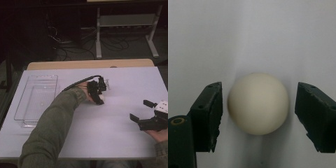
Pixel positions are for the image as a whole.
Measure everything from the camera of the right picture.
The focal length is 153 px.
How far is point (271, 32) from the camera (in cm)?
12.7
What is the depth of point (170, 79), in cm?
13.4
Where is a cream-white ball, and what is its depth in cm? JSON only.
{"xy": [257, 104], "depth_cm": 8.9}
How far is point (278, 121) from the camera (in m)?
0.095
